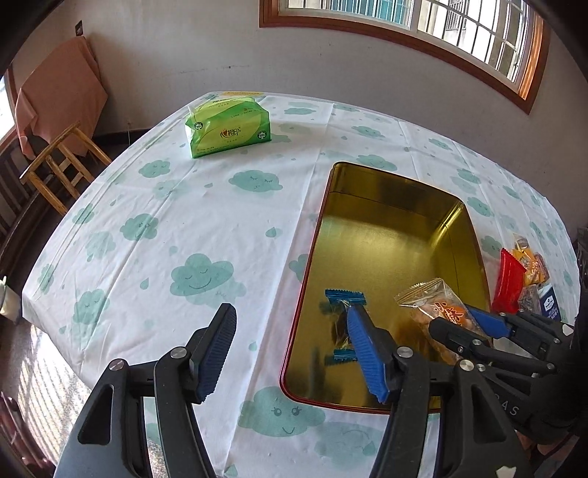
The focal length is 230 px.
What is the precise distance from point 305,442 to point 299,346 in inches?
3.31

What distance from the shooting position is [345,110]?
1.500ft

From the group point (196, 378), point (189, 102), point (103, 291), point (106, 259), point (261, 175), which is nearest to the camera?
point (196, 378)

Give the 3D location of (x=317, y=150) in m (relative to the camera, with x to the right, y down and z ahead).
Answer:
(0.039, -0.159, 0.337)

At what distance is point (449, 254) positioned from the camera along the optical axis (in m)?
0.23

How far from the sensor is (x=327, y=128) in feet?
1.27

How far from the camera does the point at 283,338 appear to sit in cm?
18.0

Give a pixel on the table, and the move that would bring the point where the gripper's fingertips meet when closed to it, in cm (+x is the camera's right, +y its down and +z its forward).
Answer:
(176, 228), offset (-13.5, -6.0, 11.0)

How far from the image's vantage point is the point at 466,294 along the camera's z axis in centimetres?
18.8

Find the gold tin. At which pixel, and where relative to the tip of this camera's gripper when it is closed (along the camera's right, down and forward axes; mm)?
(401, 206), offset (141, -91, 136)

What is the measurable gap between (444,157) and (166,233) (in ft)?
1.73

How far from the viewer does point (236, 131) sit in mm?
307

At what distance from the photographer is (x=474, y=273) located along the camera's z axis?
17.8 cm

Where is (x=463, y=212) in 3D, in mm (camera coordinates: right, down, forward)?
(208, -46, 215)

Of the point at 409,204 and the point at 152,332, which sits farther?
the point at 409,204

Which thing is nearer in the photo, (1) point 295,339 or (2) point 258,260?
(1) point 295,339

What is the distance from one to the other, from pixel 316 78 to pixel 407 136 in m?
0.83

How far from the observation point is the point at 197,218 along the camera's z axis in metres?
0.25

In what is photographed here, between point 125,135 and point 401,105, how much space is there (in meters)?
2.18
